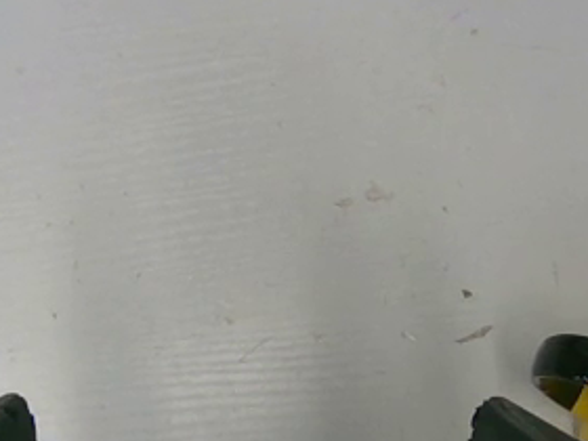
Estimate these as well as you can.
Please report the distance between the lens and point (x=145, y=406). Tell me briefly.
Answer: Point (x=145, y=406) lies at roughly 30.9 cm from the camera.
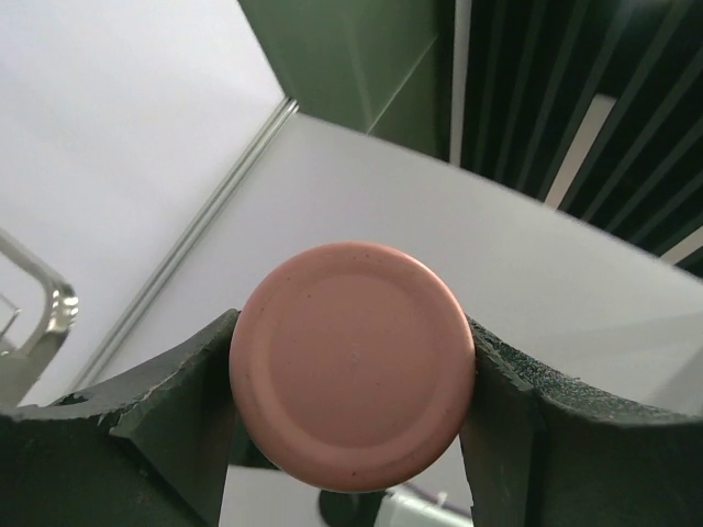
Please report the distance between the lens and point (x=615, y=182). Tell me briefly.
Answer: Point (x=615, y=182) lies at roughly 217.3 cm from the camera.
